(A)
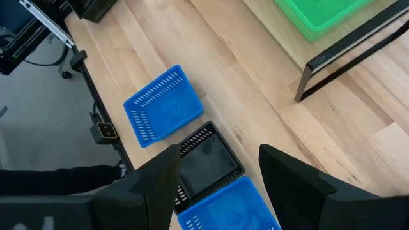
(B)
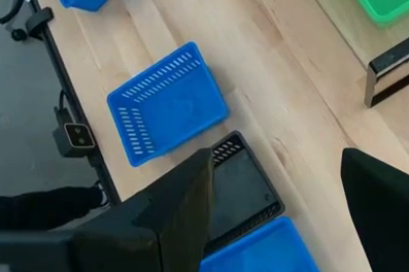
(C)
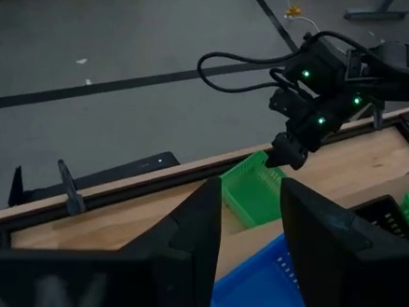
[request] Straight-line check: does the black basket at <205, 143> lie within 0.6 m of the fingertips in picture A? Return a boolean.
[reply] true
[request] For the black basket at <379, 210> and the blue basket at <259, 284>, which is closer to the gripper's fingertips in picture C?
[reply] the blue basket
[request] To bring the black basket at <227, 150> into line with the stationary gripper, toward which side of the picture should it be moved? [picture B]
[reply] right
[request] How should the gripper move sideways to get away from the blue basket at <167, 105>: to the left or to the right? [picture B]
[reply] right
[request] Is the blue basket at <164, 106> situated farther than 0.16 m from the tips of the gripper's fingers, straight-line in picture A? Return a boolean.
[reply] true
